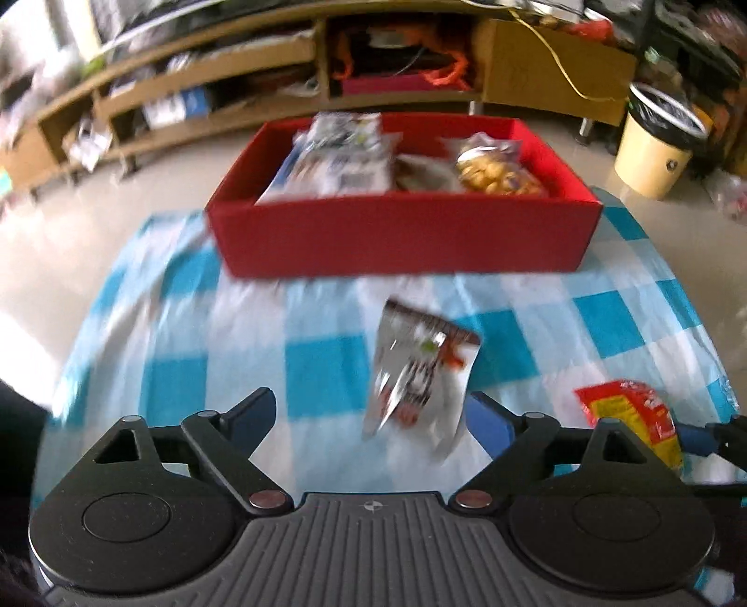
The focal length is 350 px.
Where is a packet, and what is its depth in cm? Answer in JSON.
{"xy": [424, 359], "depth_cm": 20.2}
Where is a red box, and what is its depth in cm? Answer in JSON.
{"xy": [398, 232], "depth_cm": 22.8}
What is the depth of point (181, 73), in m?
0.617
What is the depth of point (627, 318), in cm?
23.3
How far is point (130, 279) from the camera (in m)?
0.268
